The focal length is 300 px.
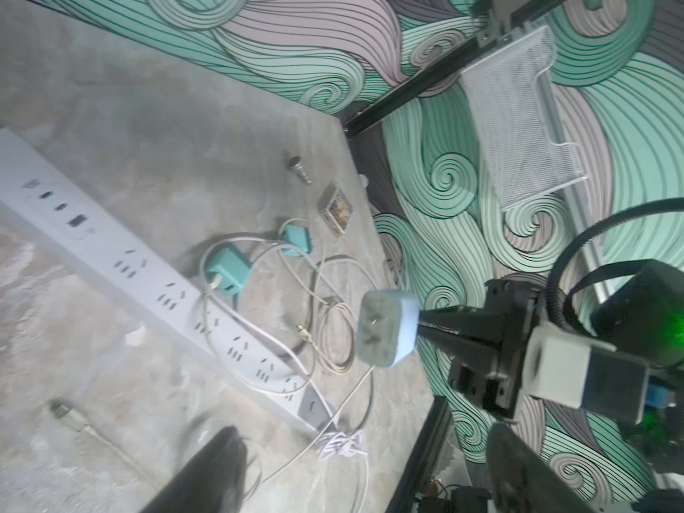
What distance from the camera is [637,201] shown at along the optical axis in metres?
0.53

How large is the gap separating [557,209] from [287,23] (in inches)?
23.63

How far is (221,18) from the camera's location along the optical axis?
41.6 centimetres

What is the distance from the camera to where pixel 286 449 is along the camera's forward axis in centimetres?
37.9

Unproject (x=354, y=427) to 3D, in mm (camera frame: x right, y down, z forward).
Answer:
(22, 263, 484)

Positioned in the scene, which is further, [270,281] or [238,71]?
[238,71]

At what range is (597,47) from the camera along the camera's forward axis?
52.9cm

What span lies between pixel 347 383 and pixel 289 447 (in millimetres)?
142

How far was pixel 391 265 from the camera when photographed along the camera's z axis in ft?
2.51

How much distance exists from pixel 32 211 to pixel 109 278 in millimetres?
66

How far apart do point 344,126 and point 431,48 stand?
25.4 centimetres

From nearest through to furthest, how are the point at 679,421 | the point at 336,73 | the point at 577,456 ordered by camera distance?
1. the point at 679,421
2. the point at 336,73
3. the point at 577,456

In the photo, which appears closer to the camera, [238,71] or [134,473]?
[134,473]

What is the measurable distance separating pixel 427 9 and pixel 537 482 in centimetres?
65.1

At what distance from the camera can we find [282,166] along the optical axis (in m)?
0.52

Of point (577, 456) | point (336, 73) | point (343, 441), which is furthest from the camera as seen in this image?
point (577, 456)

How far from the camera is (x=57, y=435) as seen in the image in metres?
0.24

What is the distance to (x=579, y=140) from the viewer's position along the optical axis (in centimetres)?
56.0

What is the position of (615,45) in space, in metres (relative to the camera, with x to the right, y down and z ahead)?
(0.493, -0.356, 0.516)

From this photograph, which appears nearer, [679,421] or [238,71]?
[679,421]

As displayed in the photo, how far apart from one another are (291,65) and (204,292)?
406 millimetres

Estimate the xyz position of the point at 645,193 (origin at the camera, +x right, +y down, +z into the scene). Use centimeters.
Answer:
(56.4, -10.9, 52.0)

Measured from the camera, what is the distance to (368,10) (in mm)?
488
